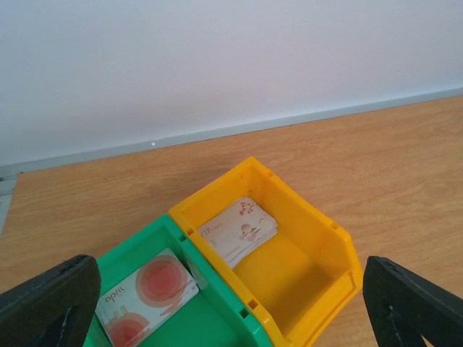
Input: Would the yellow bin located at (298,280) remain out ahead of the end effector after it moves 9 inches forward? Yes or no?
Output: no
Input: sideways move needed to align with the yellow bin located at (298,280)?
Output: For the fingers to line up with the yellow bin located at (298,280), the hand should shift 7.6 centimetres right.
